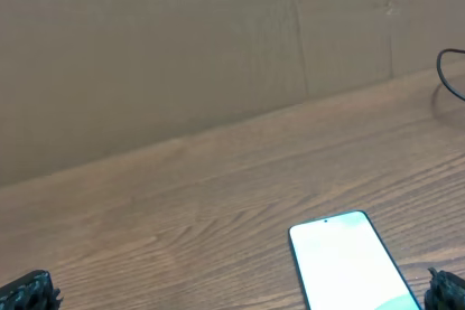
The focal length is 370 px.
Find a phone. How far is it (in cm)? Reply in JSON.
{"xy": [363, 308], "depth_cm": 25.9}
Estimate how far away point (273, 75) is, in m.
0.61
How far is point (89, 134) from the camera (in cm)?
64.5
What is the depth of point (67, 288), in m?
0.37
